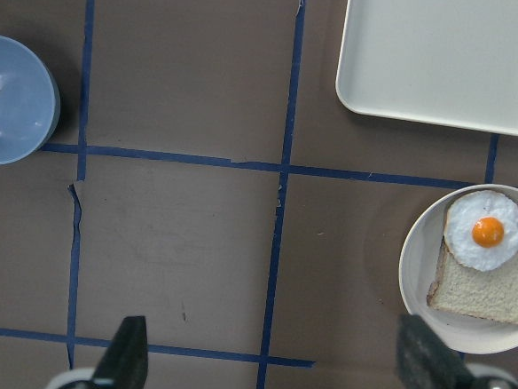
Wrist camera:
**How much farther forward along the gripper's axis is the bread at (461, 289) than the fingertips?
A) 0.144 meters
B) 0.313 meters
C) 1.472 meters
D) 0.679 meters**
B

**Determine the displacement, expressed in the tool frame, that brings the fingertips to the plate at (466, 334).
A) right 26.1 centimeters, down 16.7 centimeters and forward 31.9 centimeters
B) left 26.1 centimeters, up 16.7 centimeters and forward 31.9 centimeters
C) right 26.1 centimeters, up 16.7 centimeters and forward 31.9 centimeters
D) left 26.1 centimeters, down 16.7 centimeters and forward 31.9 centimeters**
A

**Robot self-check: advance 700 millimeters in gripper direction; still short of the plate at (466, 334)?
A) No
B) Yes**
A

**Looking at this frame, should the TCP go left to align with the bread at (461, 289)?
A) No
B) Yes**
A

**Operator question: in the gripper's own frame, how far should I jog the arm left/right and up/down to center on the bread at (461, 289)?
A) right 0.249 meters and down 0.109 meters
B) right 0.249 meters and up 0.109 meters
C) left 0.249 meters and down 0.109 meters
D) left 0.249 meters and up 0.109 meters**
A

